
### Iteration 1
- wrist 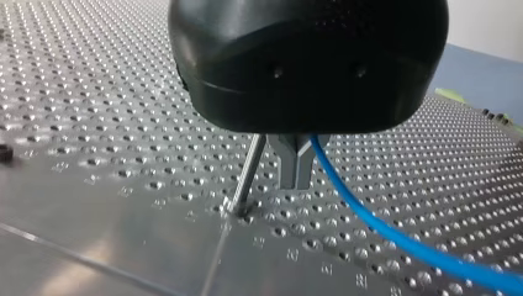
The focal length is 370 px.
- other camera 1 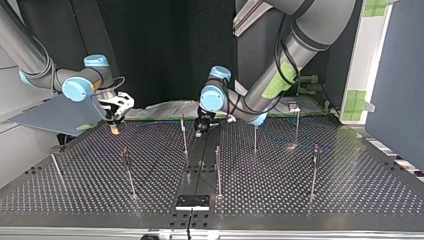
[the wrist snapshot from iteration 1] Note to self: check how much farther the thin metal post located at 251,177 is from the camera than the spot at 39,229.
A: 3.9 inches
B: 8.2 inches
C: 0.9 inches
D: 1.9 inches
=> D
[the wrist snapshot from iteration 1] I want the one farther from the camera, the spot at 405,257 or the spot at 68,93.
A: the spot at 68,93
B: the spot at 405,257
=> A

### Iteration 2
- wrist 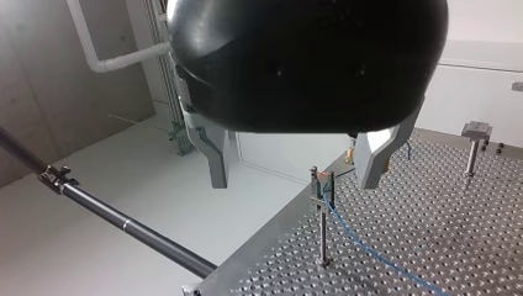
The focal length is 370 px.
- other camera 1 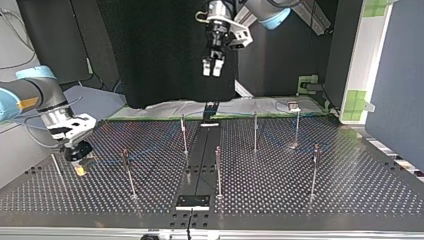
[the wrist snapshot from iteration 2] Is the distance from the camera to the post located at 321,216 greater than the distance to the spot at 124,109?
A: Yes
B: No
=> B
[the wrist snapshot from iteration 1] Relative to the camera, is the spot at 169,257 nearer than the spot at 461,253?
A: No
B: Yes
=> B
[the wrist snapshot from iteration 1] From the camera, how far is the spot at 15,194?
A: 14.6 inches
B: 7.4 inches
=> B
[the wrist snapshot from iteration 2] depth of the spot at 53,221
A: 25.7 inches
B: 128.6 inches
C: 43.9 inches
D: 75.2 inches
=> D
